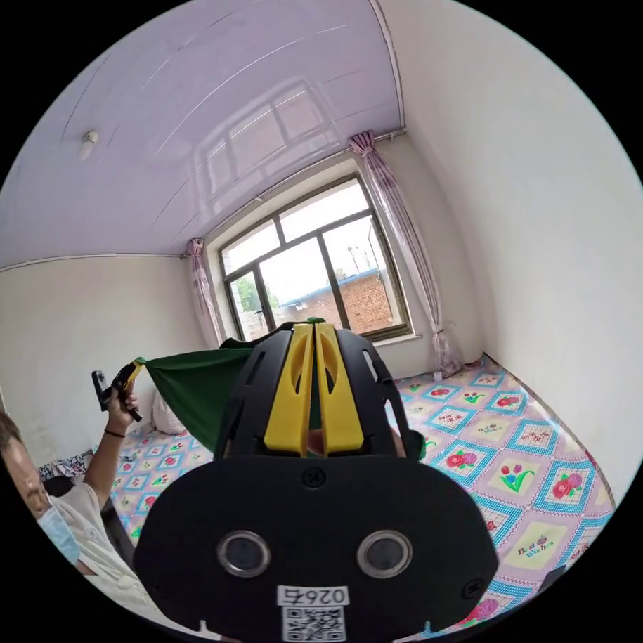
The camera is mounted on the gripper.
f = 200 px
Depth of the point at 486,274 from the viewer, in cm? about 125 cm
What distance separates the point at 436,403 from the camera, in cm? about 131 cm
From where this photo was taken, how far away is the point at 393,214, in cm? about 167 cm
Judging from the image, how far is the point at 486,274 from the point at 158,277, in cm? about 411 cm
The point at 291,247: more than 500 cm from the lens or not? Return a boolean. false
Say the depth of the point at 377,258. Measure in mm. about 2116 mm
